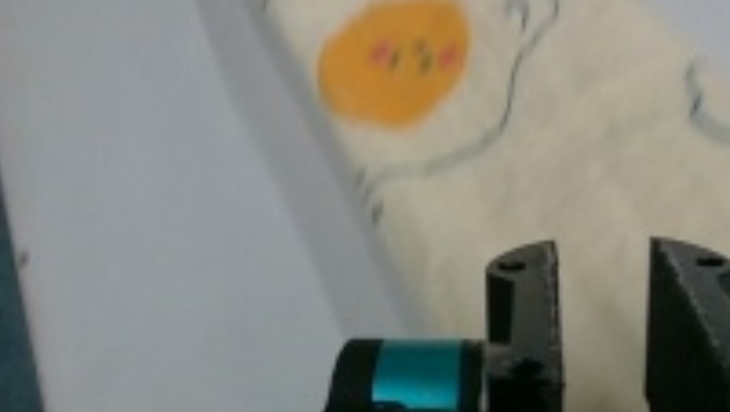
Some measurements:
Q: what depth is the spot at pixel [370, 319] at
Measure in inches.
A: The depth is 6.5 in.
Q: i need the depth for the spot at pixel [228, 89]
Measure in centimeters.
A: About 21.9 cm from the camera.
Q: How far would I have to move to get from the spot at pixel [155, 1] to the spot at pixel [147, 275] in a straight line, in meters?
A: 0.096 m
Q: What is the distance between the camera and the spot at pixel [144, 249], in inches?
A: Maybe 7.8 in.
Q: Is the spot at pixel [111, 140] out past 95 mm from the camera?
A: yes
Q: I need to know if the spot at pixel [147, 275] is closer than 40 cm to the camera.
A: yes
